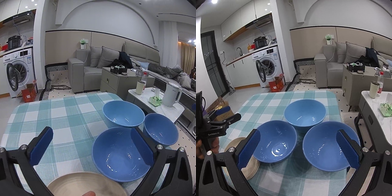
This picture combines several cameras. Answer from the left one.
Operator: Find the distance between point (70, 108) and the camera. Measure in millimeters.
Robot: Roughly 469 millimeters.
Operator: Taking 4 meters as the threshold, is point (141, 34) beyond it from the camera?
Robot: No
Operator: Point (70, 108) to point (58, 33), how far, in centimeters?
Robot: About 189 centimeters apart.
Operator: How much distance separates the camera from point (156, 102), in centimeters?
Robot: It's roughly 72 centimeters from the lens.
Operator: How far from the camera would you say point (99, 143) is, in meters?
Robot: Roughly 0.23 meters.
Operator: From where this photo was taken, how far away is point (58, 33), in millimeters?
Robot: It's roughly 1487 millimeters from the lens.
